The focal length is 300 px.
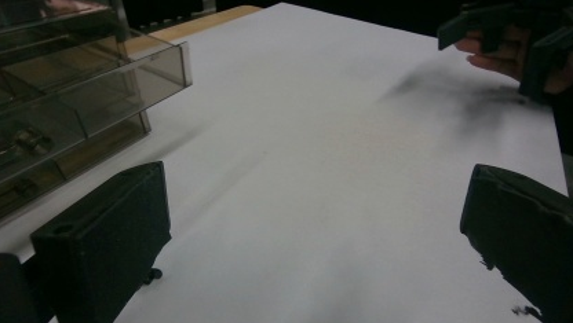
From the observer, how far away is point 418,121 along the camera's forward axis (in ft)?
1.061

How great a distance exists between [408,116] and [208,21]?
45.0 cm

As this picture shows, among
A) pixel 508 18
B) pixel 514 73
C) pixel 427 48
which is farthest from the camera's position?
pixel 427 48

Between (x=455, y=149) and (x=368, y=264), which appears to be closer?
(x=368, y=264)

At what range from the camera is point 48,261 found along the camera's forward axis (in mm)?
55

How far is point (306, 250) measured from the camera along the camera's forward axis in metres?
0.194

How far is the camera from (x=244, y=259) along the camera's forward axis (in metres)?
0.187

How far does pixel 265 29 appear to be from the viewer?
51.3 cm

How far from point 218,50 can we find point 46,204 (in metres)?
0.303

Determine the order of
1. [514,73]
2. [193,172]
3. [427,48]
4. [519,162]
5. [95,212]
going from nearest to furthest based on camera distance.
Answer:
[95,212], [193,172], [519,162], [514,73], [427,48]

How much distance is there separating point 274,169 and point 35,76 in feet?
0.583

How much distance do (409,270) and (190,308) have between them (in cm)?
13.3

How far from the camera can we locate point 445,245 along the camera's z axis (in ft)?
0.666

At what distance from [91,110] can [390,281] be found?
19.4 cm

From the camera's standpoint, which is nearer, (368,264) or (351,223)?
(368,264)

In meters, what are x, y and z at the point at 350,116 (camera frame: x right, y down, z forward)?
(0.069, -0.049, 0.323)

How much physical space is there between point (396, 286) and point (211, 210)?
131 millimetres

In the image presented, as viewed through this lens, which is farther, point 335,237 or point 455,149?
point 455,149

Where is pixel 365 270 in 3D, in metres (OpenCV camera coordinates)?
(0.049, 0.068, 0.185)

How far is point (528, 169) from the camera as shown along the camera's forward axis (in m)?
0.270

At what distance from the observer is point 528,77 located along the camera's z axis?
0.302 metres

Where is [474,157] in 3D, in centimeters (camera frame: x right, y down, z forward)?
(17.7, -0.4, 28.0)

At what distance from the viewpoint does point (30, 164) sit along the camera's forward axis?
0.131 meters
